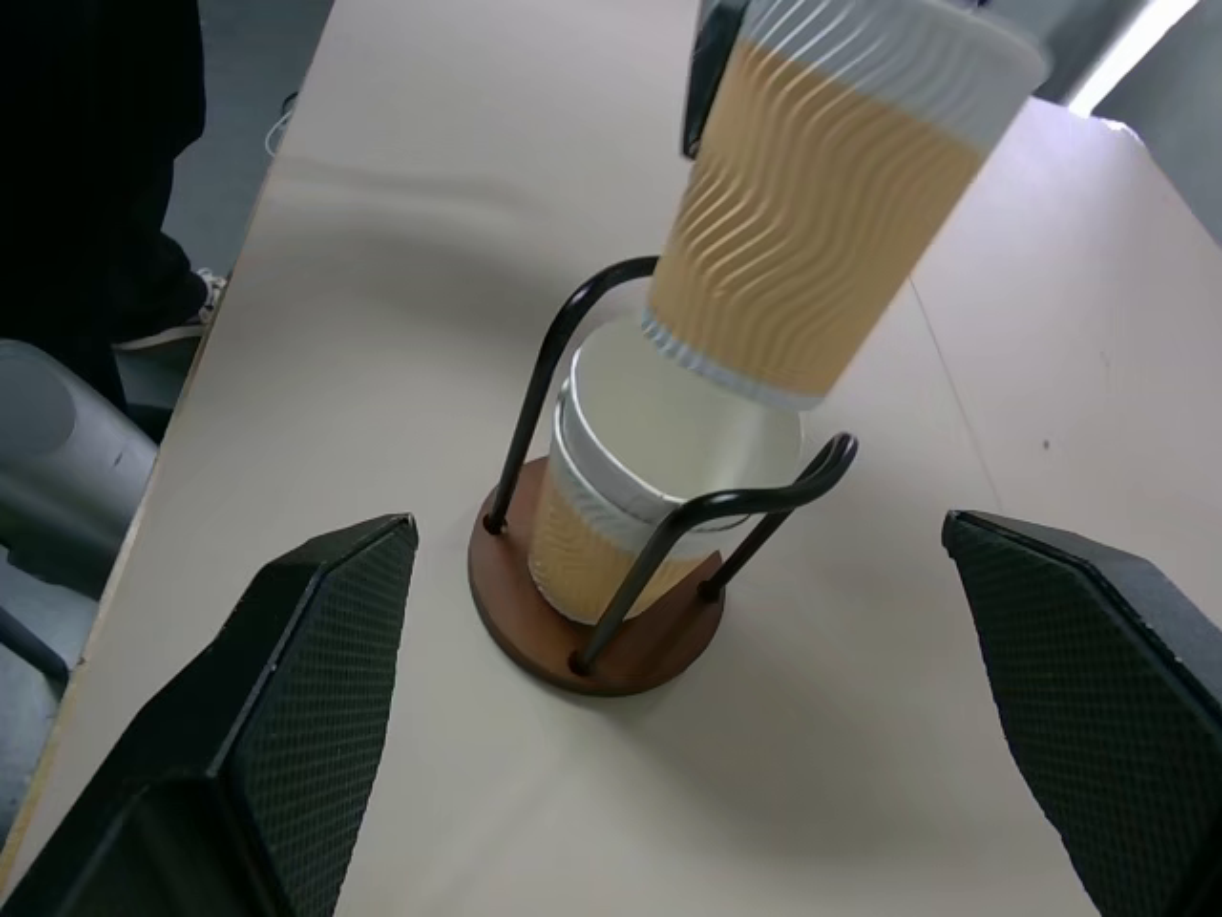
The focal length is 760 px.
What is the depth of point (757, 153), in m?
0.153
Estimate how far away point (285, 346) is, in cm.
32.4
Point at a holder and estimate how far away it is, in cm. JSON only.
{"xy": [617, 658], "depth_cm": 28.1}
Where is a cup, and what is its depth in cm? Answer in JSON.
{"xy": [860, 113], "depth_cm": 13.9}
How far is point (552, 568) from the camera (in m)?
0.262
